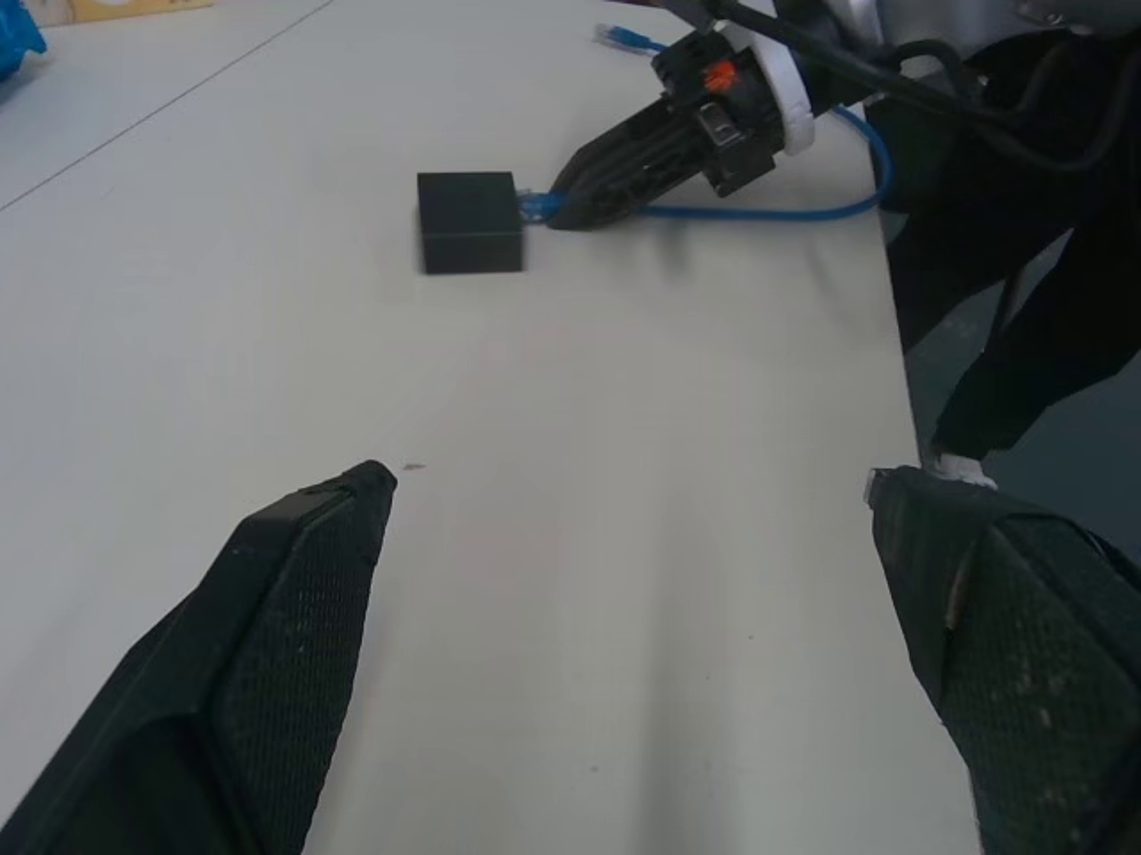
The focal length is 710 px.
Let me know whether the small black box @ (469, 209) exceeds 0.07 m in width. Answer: no
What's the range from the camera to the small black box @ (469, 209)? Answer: Roughly 289 mm.
